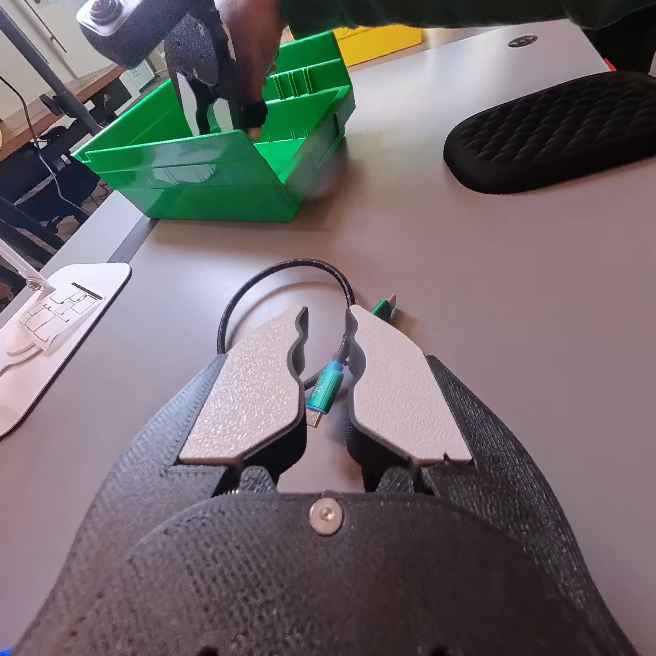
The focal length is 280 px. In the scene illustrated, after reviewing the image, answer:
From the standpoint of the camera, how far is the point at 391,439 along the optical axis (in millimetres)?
67

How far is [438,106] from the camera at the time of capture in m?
0.362

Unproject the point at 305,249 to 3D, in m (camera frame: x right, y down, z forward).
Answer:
(-0.023, -0.081, 0.284)

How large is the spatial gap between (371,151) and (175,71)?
22.9cm

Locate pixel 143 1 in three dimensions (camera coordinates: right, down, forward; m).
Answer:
(-0.134, -0.237, 0.200)

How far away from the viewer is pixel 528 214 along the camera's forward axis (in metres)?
0.229

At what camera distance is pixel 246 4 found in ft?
0.817

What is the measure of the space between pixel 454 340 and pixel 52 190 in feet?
7.811

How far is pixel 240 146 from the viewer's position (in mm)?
240

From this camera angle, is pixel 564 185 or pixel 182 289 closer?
pixel 564 185

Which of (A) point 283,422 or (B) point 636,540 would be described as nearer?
(A) point 283,422

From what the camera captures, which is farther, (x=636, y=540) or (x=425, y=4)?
(x=425, y=4)

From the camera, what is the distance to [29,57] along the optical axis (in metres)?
0.470

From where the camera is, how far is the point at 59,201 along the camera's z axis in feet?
5.489

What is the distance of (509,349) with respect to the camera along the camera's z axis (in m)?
0.177

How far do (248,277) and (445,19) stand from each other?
1.021 feet

